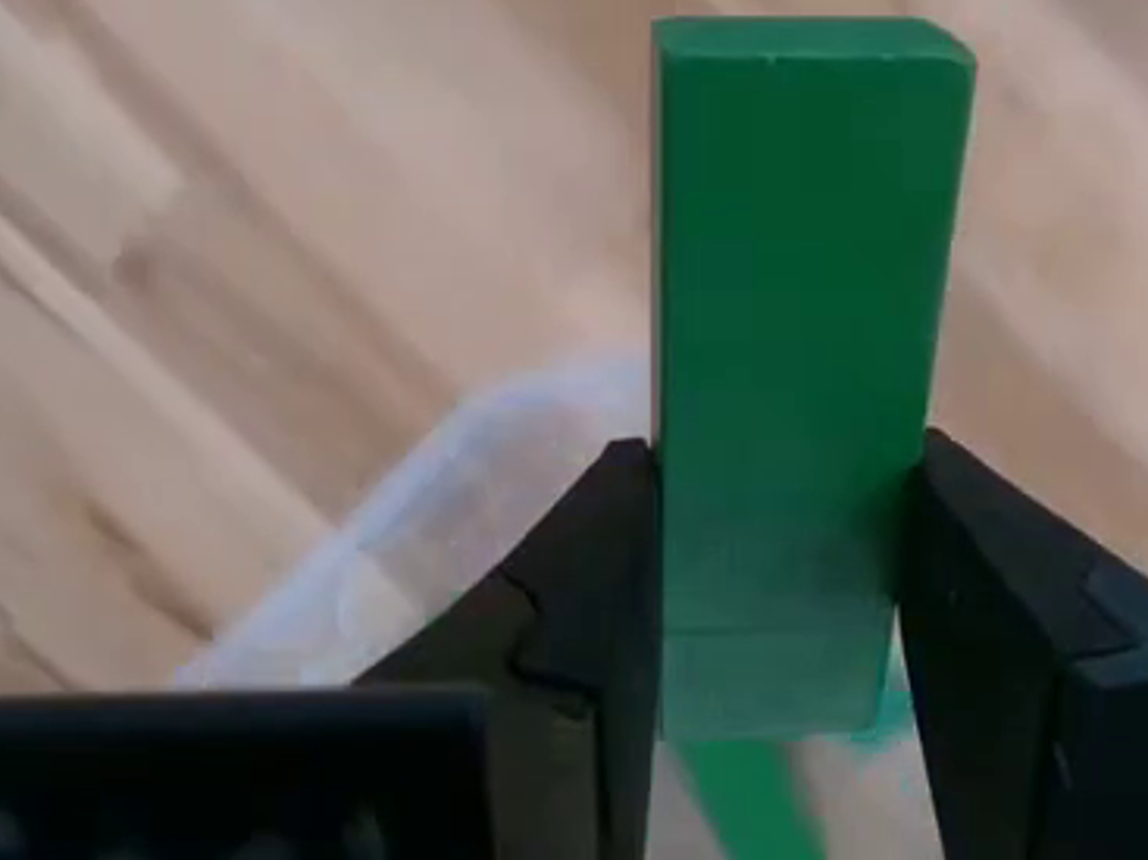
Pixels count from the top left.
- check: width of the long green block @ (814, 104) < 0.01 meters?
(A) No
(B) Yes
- (A)
